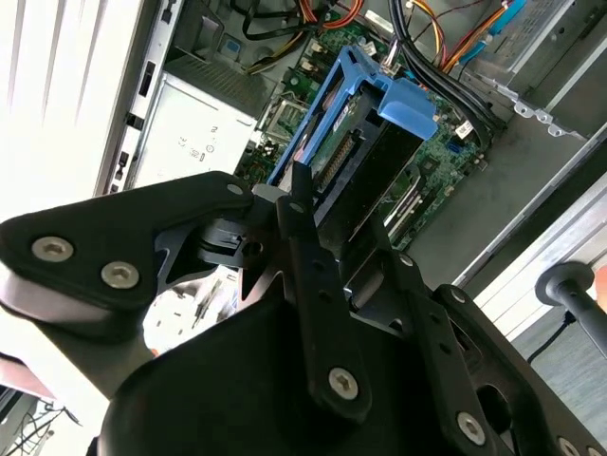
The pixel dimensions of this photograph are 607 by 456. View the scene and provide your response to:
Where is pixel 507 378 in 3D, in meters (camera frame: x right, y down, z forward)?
(0.052, 0.038, 0.093)

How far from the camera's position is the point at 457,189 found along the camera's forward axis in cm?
46.9

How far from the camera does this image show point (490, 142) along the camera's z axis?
0.433 metres

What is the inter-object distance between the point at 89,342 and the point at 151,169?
284mm

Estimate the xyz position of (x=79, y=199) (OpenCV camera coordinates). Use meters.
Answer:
(-0.315, -0.038, 0.526)

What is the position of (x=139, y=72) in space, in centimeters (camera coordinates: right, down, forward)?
(-11.9, -11.2, 27.4)

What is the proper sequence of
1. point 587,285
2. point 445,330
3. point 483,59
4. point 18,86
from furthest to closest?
1. point 587,285
2. point 18,86
3. point 483,59
4. point 445,330

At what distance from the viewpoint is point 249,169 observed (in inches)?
18.59

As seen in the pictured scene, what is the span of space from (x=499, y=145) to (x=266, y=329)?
0.438 m

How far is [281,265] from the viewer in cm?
9.3

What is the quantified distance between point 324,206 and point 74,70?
44.3 centimetres

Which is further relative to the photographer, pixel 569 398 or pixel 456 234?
pixel 569 398

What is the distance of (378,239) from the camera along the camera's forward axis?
0.129 m

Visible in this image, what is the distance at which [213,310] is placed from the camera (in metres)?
0.613

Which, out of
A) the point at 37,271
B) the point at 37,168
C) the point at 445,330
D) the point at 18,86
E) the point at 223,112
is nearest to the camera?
the point at 37,271

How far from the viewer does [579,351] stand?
2.068 metres

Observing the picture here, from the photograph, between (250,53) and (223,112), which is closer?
(223,112)

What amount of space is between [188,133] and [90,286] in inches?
10.39

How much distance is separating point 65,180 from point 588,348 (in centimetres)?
257.6

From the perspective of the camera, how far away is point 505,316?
0.602 meters

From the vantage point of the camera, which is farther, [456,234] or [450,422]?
[456,234]

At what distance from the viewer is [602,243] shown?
0.523m

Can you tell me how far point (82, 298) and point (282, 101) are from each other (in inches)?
15.11
